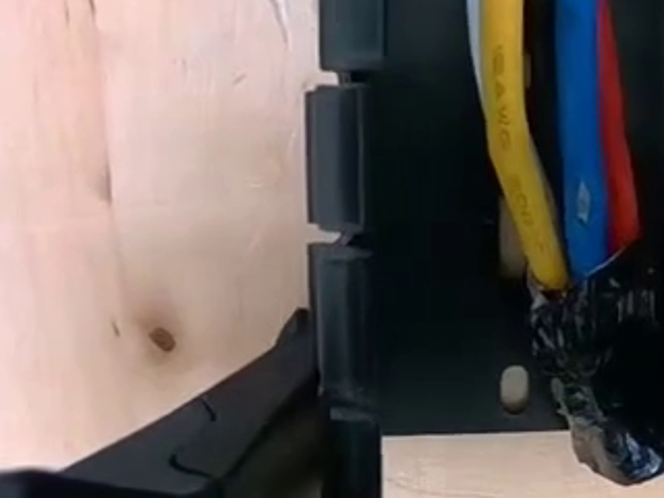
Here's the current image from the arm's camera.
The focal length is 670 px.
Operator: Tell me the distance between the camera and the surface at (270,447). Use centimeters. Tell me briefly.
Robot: 7.5 cm.
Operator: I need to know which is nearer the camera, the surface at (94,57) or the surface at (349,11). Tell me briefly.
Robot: The surface at (349,11) is in front.
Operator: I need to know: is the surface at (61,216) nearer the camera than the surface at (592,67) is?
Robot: No.
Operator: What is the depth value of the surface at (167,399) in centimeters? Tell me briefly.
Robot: Depth: 11.1 cm.
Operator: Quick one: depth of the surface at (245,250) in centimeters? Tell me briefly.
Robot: The depth is 10.6 cm.
